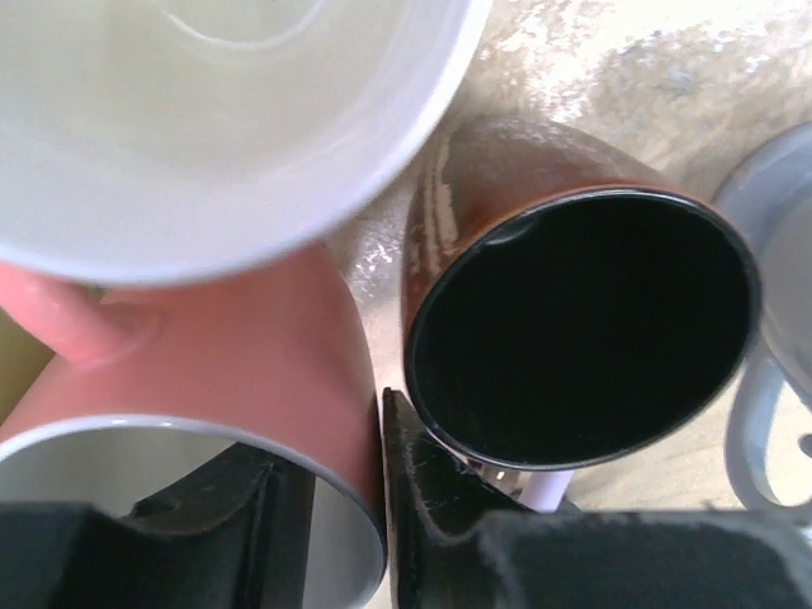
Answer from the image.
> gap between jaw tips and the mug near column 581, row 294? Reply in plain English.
About 6.9 cm from the mug near column 581, row 294.
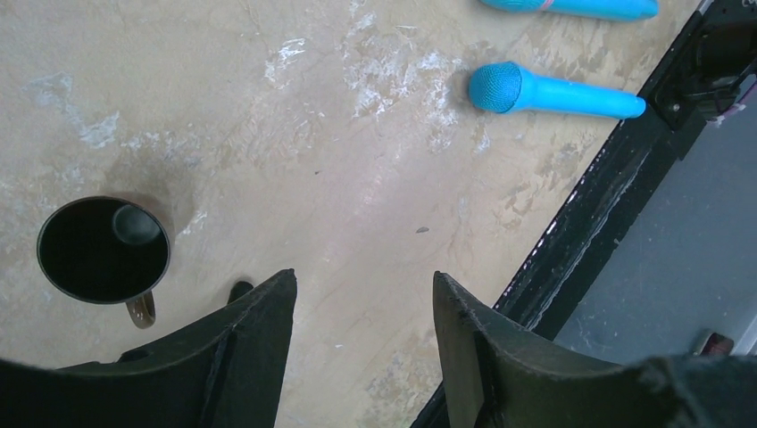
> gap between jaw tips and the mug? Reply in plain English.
About 23.7 cm from the mug.
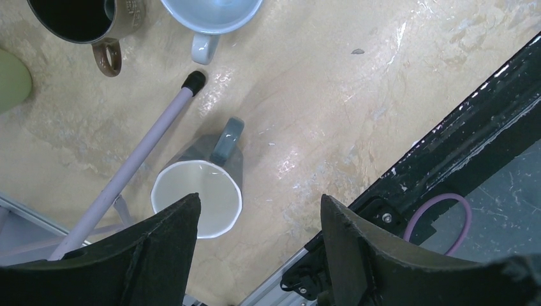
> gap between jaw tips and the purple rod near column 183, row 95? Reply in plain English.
About 18.8 cm from the purple rod near column 183, row 95.
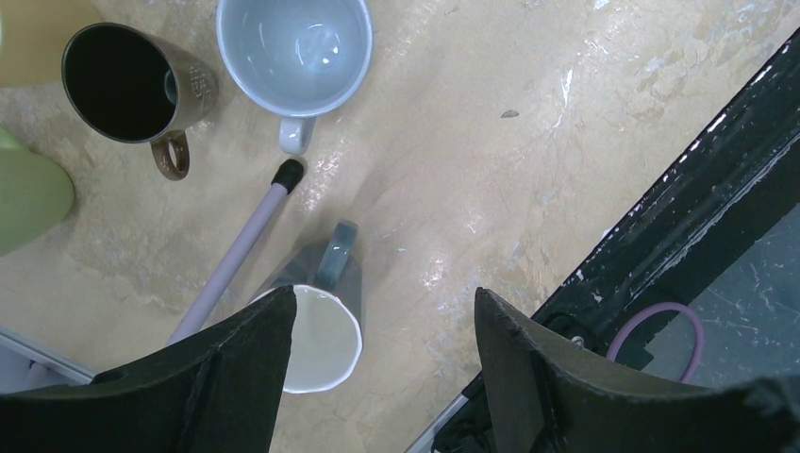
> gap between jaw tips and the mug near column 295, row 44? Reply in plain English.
About 22.0 cm from the mug near column 295, row 44.
